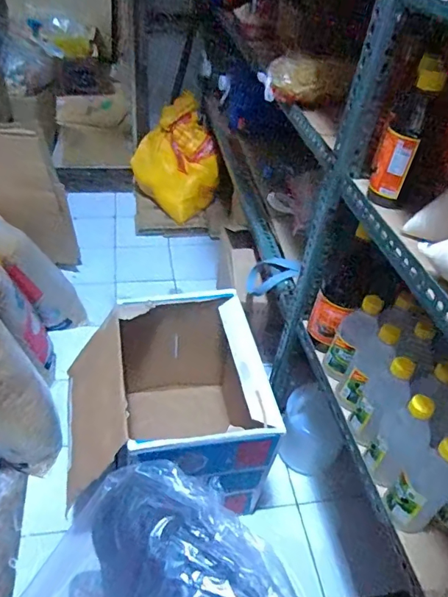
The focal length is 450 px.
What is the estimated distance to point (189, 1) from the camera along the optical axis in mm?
1580

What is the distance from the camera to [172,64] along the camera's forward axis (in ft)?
5.655

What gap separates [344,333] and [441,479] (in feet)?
0.854

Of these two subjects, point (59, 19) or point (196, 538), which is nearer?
point (196, 538)

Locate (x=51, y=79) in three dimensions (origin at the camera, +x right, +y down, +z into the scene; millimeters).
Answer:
(-758, -961, 1986)

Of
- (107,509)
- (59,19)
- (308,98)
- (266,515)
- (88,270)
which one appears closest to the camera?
(107,509)

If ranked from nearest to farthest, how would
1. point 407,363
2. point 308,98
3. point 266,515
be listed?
point 407,363
point 308,98
point 266,515

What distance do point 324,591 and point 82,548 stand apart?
1.914ft

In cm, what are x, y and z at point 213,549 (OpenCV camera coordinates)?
(-1.2, 28.3, 50.4)

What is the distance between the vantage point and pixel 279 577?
522 millimetres

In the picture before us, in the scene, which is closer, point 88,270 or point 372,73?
point 372,73

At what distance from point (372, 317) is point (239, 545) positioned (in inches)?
15.56

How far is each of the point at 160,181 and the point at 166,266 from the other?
41.9 centimetres

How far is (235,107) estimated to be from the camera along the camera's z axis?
1.497 m

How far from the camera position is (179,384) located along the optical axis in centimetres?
116.2

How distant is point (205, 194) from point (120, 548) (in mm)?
1439

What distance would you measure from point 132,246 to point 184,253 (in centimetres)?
20.4

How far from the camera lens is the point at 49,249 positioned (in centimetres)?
140.6

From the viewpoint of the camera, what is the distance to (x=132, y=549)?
0.525m

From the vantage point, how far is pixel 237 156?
1.496m

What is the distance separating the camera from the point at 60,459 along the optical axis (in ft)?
3.396

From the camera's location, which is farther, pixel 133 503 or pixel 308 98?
pixel 308 98

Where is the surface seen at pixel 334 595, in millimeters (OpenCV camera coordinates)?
(220, 595, 901)
